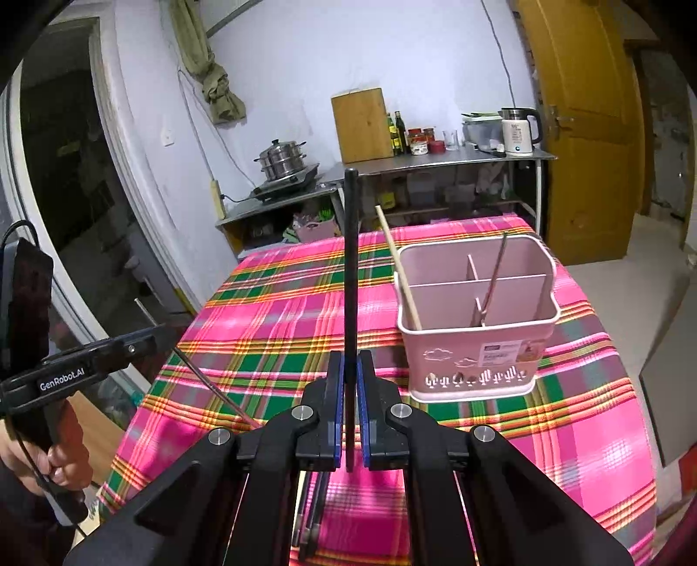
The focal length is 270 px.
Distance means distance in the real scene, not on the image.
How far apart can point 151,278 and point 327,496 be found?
7.429ft

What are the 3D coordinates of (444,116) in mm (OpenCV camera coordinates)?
(574, -1046, 1260)

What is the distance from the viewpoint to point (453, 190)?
55.76 inches

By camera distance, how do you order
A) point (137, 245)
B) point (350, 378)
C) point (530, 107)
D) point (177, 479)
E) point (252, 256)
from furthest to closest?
point (137, 245), point (530, 107), point (252, 256), point (350, 378), point (177, 479)

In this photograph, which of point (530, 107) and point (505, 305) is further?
point (530, 107)

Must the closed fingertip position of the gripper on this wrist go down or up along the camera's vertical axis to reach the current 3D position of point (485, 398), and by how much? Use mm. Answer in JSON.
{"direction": "down", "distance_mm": 78}

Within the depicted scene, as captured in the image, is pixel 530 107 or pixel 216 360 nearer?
pixel 216 360

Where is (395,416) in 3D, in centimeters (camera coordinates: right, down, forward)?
(1.5, 3.9, 7.8)

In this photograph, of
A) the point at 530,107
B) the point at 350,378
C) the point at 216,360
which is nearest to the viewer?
the point at 350,378

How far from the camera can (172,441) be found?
0.963 ft

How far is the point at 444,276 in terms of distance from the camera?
0.28 m

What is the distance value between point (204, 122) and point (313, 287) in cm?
149.5

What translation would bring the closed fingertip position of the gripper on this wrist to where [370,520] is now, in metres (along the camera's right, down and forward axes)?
(0.021, 0.173, 0.051)

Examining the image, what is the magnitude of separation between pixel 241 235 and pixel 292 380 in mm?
1424

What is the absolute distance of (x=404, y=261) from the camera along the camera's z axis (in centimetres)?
27.1

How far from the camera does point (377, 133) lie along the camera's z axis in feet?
4.44

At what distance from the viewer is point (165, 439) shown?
29.6cm

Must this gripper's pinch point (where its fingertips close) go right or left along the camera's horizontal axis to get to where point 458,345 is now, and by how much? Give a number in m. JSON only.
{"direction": "right", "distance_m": 0.094}

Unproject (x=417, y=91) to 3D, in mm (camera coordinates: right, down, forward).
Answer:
(412, -1174, 1203)

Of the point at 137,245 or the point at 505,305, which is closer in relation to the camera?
the point at 505,305

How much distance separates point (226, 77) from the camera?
1233mm

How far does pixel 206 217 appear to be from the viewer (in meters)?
1.32

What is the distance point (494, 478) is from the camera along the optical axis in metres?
0.05

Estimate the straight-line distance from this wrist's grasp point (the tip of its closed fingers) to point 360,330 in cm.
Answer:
26.0

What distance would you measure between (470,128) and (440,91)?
29.2 cm

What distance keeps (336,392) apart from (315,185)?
1364 mm

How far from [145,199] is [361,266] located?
120.5cm
